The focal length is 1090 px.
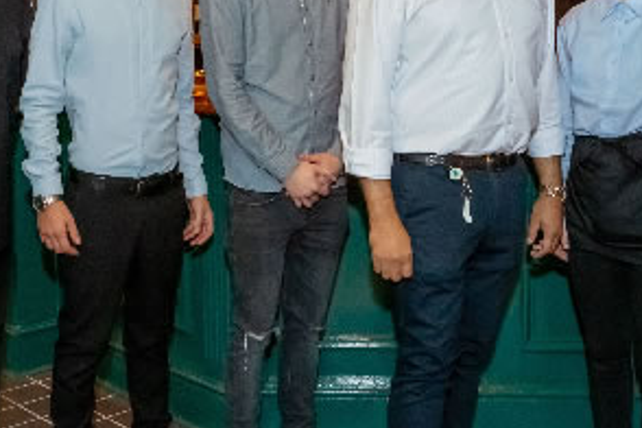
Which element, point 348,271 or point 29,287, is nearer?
point 348,271

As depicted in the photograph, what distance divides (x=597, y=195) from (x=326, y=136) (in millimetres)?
757

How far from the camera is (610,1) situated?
2837 millimetres

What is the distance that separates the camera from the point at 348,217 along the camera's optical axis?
3.44 meters

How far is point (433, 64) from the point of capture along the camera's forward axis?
2.55m

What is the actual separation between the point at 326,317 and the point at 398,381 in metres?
0.79

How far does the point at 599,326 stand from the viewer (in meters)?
3.04

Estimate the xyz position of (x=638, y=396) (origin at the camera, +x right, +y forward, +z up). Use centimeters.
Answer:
(105, 362, -60)

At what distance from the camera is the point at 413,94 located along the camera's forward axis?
2570mm

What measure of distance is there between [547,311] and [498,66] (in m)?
1.29

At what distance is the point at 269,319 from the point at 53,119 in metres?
0.82

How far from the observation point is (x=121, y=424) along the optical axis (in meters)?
3.92

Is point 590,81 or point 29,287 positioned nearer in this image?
point 590,81

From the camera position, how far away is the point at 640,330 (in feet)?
9.57

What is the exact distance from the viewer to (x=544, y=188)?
297 centimetres

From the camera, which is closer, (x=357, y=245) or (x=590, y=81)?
(x=590, y=81)

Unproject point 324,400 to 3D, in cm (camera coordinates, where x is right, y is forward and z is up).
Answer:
(1, 371, -62)

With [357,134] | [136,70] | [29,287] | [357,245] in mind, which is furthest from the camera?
[29,287]

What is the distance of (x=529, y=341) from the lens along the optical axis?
3.65m

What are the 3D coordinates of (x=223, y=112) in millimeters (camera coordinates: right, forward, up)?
(-263, 2945, 276)

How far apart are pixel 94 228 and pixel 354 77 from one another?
924 millimetres

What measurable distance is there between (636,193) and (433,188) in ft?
1.99

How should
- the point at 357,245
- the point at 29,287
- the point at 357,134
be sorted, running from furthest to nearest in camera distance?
the point at 29,287, the point at 357,245, the point at 357,134
